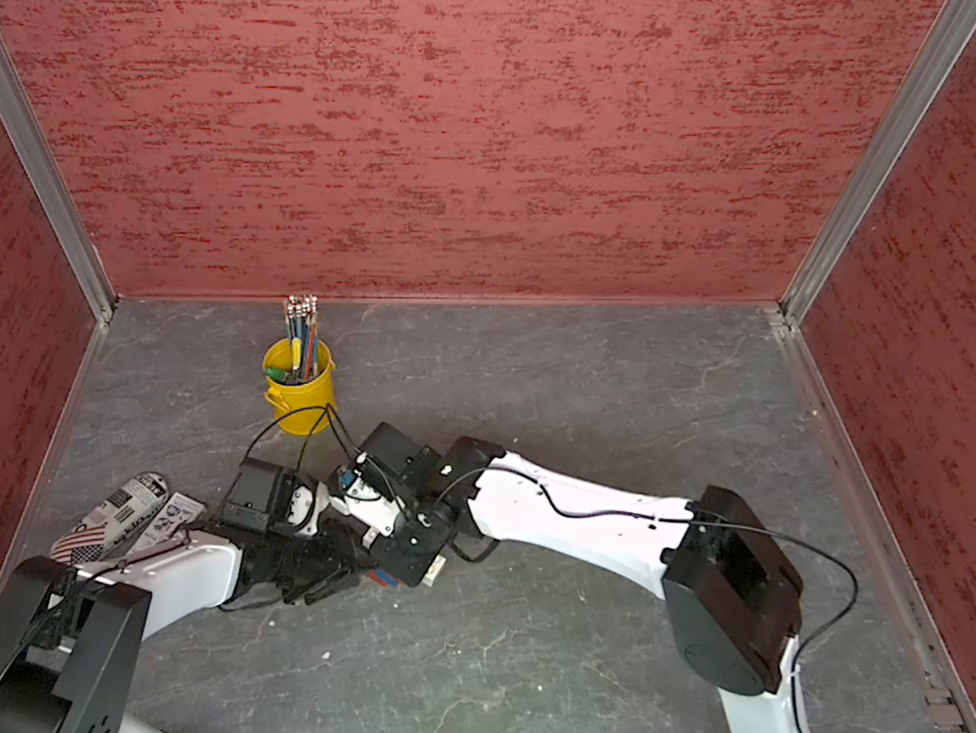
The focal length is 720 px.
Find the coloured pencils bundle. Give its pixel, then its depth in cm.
(303, 326), 97.7 cm
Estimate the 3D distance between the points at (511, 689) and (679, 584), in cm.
42.9
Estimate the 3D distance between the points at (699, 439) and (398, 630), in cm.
52.4
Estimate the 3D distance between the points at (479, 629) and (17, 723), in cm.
55.8
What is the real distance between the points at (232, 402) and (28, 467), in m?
0.300
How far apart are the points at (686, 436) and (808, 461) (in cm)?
17.3
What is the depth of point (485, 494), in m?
0.608
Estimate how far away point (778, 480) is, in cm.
102.3
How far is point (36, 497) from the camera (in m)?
1.054
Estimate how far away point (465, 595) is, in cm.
91.1
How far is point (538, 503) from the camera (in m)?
0.584
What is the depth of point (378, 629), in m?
0.886
